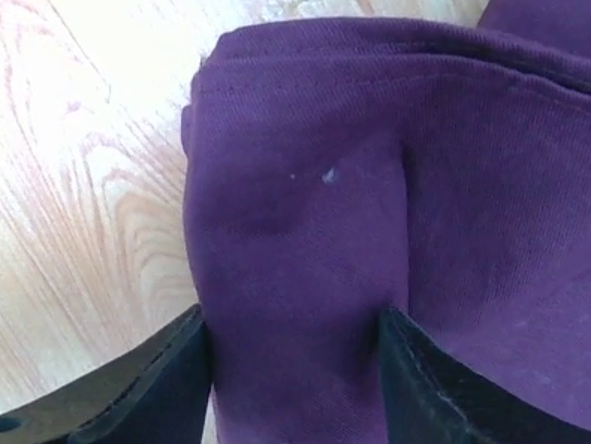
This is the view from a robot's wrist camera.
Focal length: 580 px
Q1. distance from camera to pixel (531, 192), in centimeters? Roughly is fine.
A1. 14 cm

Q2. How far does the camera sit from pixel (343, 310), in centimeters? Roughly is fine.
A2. 13 cm

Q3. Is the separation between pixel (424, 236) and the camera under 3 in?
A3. No

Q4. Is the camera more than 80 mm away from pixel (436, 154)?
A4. Yes

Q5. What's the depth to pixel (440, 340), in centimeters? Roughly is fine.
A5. 15 cm

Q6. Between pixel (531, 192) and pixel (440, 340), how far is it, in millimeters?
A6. 46 mm

